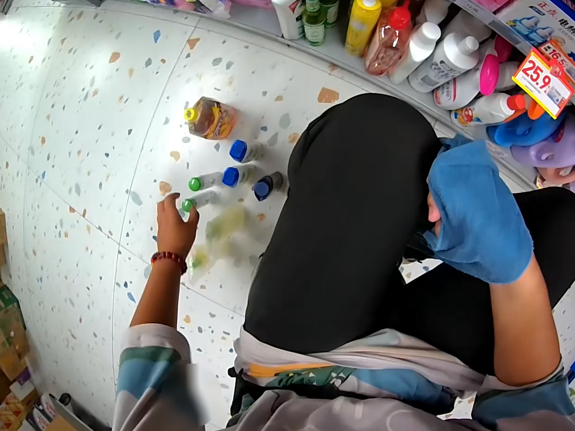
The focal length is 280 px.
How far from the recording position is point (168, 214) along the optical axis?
521 mm

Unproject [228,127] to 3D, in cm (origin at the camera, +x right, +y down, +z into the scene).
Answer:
(-16.0, -22.9, 69.9)

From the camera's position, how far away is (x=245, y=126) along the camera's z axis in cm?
73.9

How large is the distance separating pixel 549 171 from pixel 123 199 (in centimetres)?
130.9

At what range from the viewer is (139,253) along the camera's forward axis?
0.867m

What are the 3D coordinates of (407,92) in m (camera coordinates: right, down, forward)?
(0.295, -0.309, 0.602)

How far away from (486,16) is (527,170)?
0.572 m

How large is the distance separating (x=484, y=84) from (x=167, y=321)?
2.153 ft

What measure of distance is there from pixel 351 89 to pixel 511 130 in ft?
1.448

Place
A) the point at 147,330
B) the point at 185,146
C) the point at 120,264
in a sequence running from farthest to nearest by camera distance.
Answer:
the point at 120,264 → the point at 185,146 → the point at 147,330

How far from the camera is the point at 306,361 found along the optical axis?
315 mm

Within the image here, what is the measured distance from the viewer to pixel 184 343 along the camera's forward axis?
0.364 m

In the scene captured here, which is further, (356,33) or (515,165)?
(515,165)

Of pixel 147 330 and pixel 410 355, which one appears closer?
pixel 410 355

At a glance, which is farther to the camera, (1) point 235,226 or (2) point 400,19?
(1) point 235,226

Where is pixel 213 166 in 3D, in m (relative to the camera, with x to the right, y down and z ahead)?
(-0.213, -0.136, 0.775)

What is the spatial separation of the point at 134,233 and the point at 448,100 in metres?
1.000

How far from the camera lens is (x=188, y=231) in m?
0.520

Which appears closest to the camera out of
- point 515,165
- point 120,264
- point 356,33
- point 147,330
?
point 147,330

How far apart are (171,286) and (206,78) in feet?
1.951

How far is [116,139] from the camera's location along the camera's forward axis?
2.590 ft

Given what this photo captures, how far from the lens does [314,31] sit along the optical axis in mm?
505

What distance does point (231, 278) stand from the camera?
2.787ft
